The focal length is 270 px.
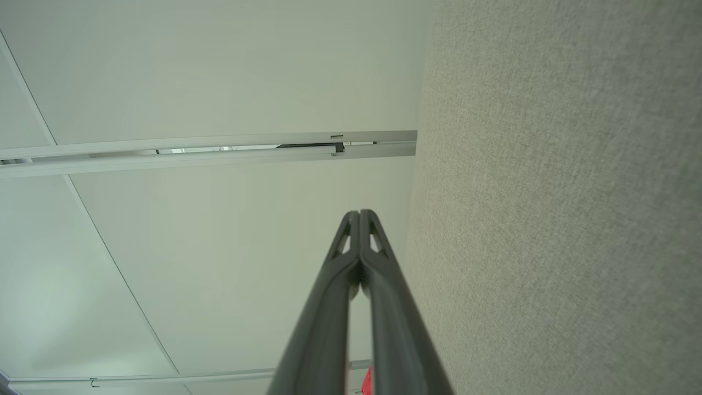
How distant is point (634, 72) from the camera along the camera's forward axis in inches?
4.31

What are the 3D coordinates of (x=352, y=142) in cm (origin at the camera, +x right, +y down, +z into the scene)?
(0.4, -15.3, 76.0)

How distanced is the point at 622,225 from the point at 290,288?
3.208ft

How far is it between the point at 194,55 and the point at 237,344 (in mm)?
1043

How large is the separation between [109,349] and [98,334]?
87mm

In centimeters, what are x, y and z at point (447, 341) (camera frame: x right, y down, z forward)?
(10.9, 16.4, 30.6)

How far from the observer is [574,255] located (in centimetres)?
14.4

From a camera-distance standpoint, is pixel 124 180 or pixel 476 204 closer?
pixel 476 204

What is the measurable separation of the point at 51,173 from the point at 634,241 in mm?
1126

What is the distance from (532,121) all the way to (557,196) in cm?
5.0

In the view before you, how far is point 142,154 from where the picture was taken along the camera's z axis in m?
0.723

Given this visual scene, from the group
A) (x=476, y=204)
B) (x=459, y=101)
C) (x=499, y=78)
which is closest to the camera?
(x=499, y=78)

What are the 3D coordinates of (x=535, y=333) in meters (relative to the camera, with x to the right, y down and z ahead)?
(0.120, 0.089, 0.174)

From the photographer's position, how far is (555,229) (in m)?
0.156

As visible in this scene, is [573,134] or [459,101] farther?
[459,101]

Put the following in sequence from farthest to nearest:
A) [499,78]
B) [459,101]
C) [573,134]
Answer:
[459,101] > [499,78] > [573,134]

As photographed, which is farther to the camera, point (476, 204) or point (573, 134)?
point (476, 204)

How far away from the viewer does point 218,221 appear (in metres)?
0.831

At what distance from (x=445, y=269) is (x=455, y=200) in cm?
8.2

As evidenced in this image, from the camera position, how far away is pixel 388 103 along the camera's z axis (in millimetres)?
719

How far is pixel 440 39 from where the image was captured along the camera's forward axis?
308mm

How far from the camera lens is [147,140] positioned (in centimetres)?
71.5

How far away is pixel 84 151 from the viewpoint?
70.7cm
